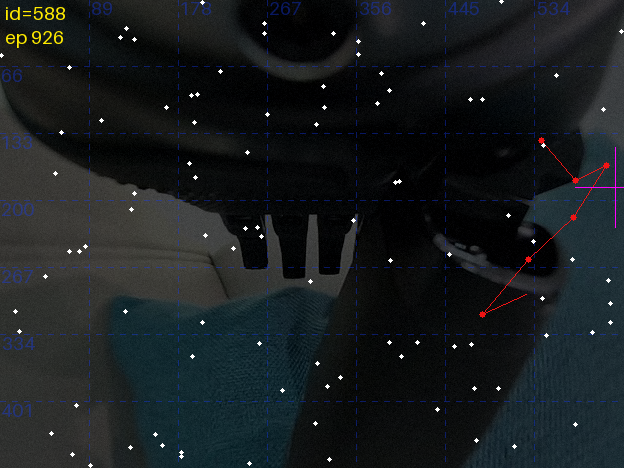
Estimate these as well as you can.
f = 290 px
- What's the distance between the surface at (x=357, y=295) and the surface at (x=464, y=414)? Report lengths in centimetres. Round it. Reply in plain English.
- 4 cm or so.
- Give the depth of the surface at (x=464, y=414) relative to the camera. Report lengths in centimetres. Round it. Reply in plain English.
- Its depth is about 7 cm.
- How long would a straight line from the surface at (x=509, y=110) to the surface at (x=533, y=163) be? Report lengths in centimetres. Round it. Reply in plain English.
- That's roughly 2 cm.
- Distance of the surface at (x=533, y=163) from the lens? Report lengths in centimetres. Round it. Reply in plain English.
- The surface at (x=533, y=163) sits about 6 cm away.
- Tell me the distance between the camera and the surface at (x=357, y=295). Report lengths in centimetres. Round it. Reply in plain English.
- Maybe 8 cm.
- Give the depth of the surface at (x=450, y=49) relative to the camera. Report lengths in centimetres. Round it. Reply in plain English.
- It's 4 cm away.
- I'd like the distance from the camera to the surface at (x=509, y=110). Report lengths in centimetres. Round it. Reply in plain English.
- 5 cm.
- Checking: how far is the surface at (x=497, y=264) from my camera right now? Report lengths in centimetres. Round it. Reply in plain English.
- Estimated at 6 cm.
